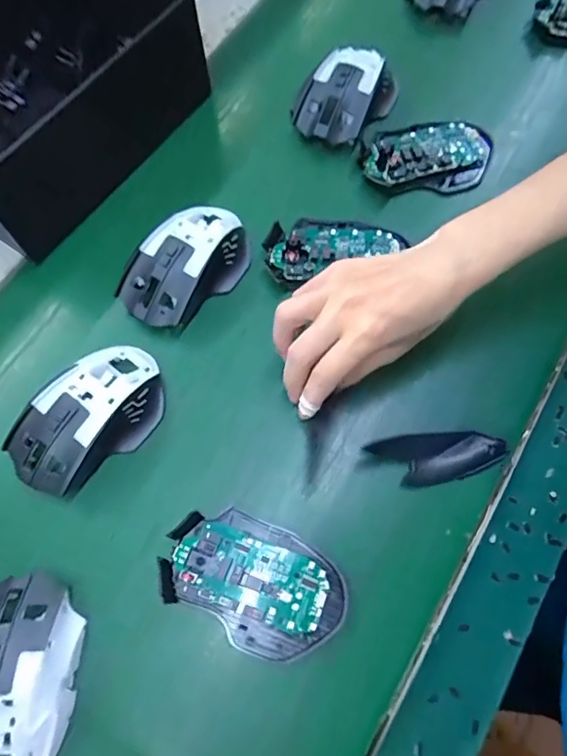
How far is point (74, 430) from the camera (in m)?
0.325
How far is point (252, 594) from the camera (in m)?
0.310
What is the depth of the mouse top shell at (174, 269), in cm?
38.2
